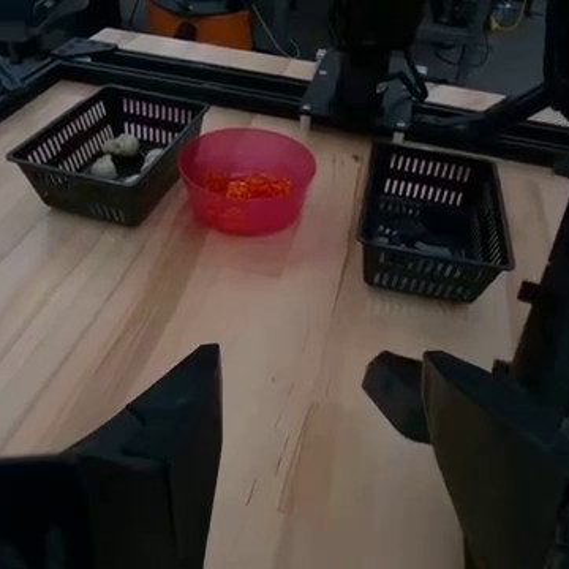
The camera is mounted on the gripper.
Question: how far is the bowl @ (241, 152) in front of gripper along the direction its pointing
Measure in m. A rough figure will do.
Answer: 0.42

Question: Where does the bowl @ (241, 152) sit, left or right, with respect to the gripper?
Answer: left

